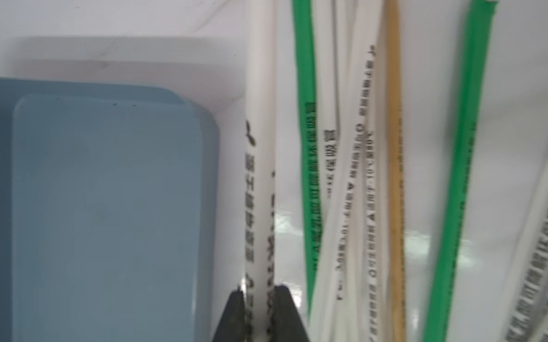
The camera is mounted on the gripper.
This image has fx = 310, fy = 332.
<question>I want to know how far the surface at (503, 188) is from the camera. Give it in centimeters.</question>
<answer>16.0cm</answer>
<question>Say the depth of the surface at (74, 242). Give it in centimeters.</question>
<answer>21.7cm</answer>
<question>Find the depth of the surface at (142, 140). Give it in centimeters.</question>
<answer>19.5cm</answer>
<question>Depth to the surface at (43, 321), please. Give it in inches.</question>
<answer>9.2in</answer>
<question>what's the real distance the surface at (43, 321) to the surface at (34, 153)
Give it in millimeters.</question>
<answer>118mm</answer>
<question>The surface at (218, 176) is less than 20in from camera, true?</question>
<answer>yes</answer>
